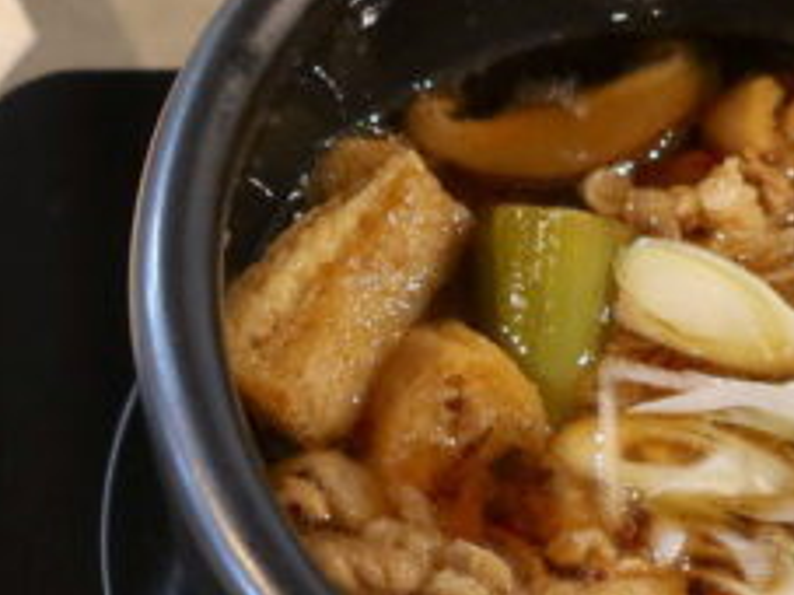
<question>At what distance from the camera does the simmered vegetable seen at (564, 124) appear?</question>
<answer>About 46.3cm</answer>
